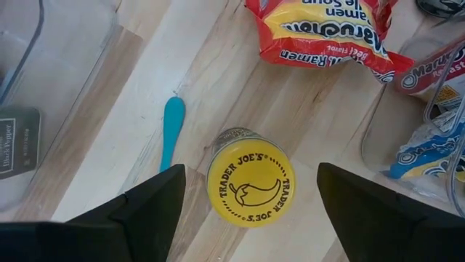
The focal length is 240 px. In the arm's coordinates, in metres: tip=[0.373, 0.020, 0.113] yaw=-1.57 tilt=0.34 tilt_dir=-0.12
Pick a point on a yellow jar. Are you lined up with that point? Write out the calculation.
Yellow jar: at (251, 177)
Going straight down, the gripper lands at: (252, 169)
Error right in the image ≈ -0.001 m
Error up in the image ≈ -0.005 m
Image right, in the arm's axes = (cos(yaw), sin(yaw)) = (cos(-1.57), sin(-1.57)) = (0.001, -1.000)
Image up, in the arm's axes = (-sin(yaw), cos(yaw)) = (1.000, 0.001)
Move = error right × image right + error up × image up = -0.001 × (0.001, -1.000) + (-0.005) × (1.000, 0.001) = (-0.005, 0.001) m
New position = tip + move = (0.373, 0.020) + (-0.005, 0.001) = (0.368, 0.021) m
Length of the move = √((-0.005)² + 0.001²) = 0.005 m
Lined up (within 0.02 m)? 0.005 < 0.02, so yes
